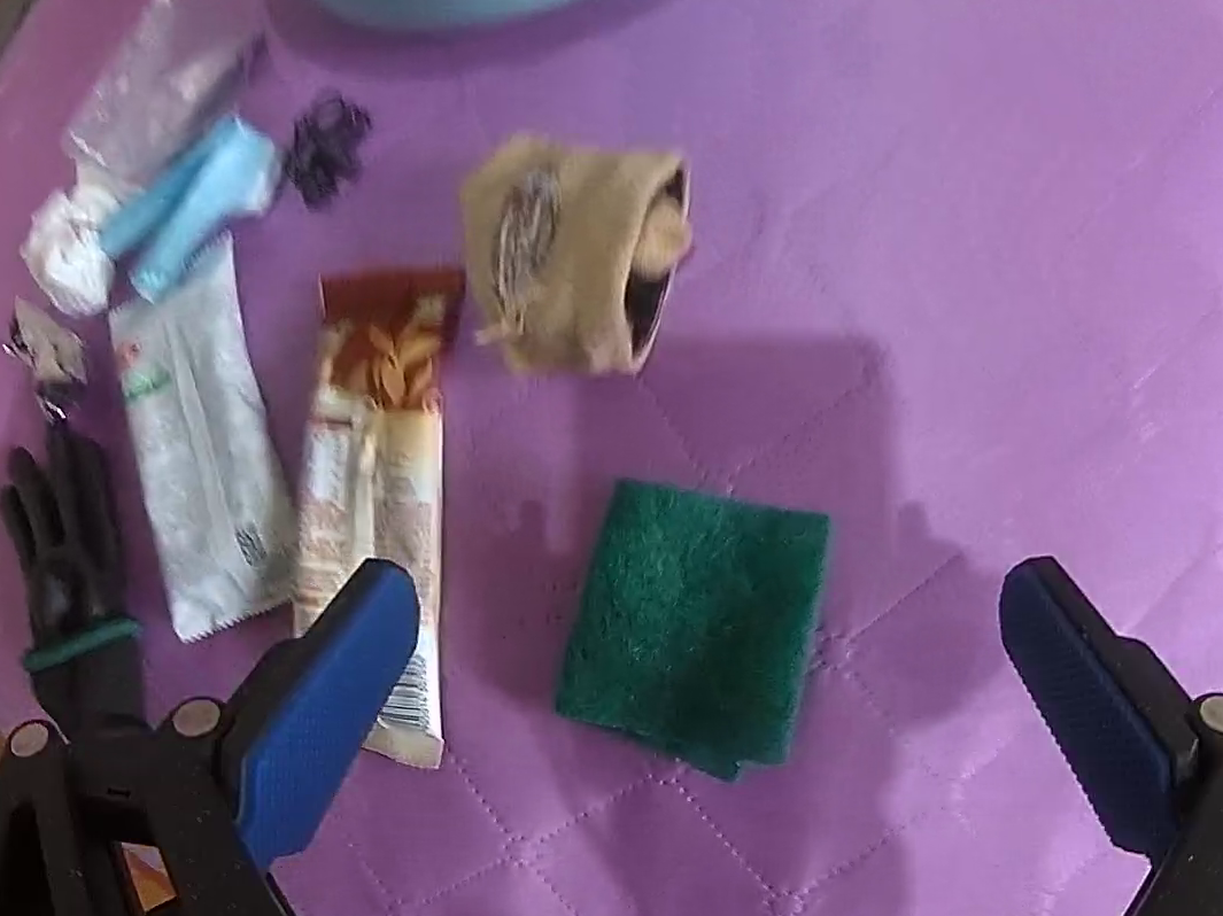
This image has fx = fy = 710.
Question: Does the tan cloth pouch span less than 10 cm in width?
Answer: yes

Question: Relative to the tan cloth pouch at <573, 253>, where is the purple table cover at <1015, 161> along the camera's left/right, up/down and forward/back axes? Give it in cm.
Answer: 14.5 right, then 4.2 up, then 4.0 forward

